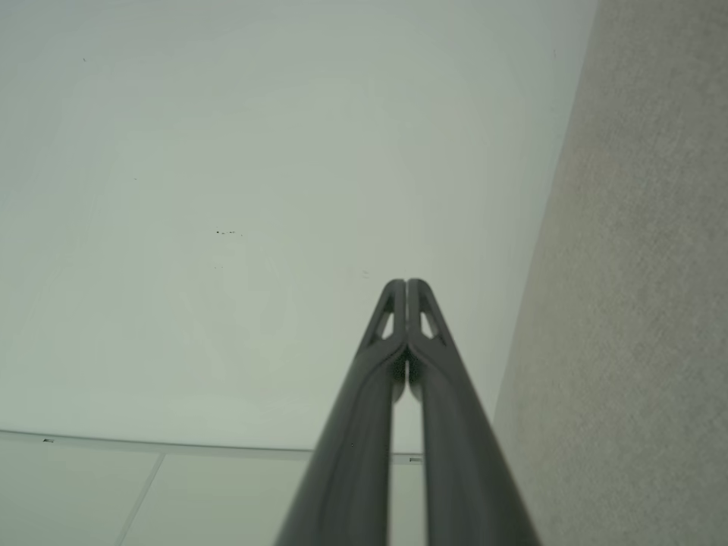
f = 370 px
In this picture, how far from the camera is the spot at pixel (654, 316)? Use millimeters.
186 mm
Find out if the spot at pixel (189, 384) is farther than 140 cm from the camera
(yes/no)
No
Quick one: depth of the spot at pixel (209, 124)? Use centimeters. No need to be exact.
58 cm
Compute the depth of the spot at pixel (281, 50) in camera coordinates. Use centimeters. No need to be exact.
51 cm
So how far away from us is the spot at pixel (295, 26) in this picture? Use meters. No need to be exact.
0.49 m
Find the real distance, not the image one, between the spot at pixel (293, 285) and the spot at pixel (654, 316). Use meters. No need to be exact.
0.64 m
